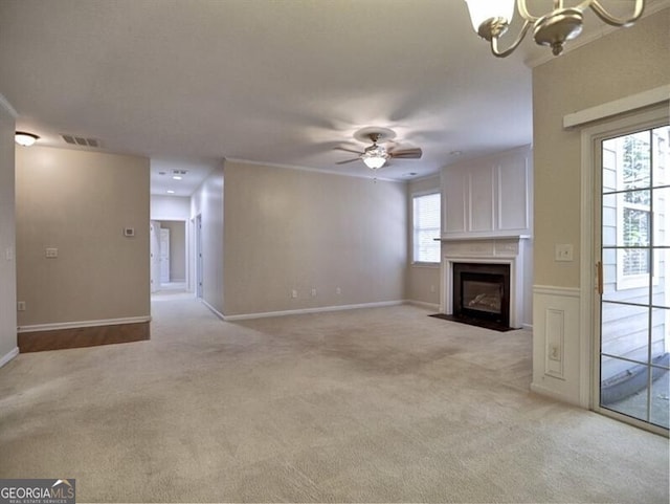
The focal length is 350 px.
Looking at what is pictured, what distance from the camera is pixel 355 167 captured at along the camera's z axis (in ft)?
21.1

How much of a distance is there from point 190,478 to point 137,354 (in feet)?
8.55

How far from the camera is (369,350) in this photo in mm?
4098

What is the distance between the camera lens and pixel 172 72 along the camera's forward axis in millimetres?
2975

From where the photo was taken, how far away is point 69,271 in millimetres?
5348

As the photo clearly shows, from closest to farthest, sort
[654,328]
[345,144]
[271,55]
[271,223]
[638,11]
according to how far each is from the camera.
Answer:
[638,11] → [654,328] → [271,55] → [345,144] → [271,223]

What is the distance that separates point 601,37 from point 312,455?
3.31 meters

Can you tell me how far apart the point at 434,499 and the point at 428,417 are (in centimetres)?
82

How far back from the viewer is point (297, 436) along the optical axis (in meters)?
2.21

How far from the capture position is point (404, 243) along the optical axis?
7.80 meters

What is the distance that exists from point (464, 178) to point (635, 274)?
4070 mm

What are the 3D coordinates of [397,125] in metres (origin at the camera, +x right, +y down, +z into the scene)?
(0.75, -1.52, 4.25)

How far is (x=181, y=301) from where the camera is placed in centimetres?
816

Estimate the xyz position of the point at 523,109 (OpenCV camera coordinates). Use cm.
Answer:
(204, -154, 384)

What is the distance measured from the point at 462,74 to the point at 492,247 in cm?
337

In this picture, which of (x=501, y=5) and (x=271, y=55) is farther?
(x=271, y=55)

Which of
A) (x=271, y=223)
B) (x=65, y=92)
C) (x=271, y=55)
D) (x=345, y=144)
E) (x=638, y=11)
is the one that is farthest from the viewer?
(x=271, y=223)

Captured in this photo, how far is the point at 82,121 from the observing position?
4.09 metres

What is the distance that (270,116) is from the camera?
3996mm

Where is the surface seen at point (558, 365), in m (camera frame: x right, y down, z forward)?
(1.72, 0.87, 2.73)

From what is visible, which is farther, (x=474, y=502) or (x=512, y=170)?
(x=512, y=170)

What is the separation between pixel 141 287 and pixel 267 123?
3564 millimetres

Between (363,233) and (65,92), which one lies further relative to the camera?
(363,233)
